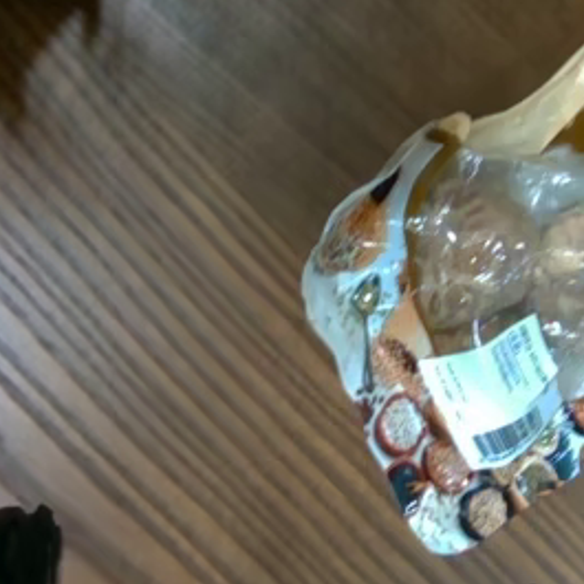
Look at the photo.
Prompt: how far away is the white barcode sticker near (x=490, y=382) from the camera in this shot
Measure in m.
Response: 0.215 m

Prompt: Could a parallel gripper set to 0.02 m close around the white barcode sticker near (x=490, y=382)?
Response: no

